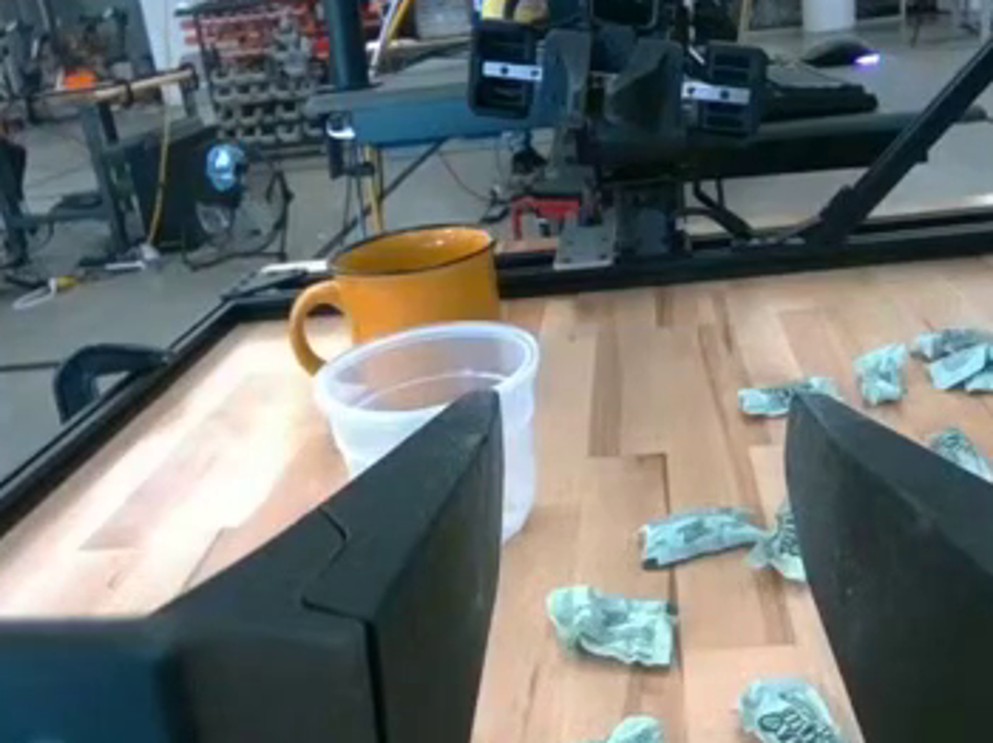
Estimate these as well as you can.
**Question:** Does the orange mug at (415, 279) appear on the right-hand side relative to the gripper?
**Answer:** no

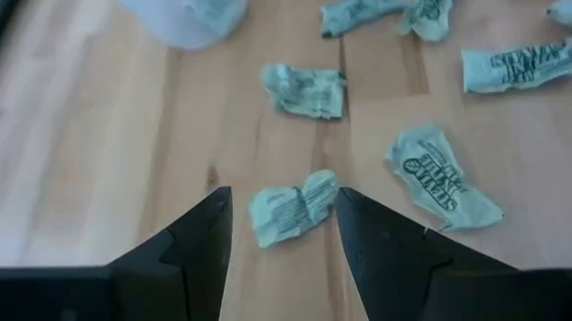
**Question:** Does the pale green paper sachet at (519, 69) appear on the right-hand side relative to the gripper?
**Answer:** yes

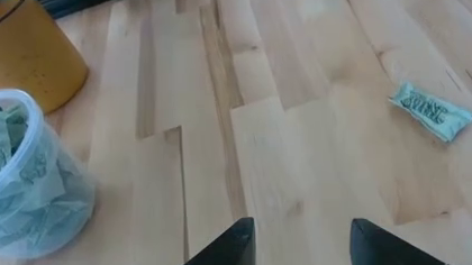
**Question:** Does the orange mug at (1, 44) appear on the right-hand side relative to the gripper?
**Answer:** no

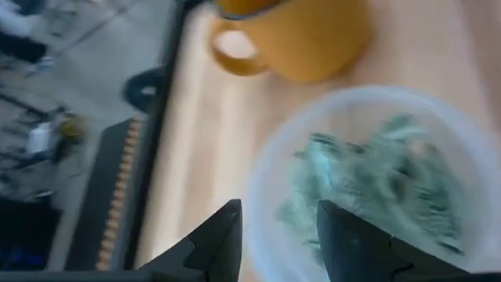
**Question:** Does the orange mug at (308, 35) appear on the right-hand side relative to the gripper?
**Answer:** yes

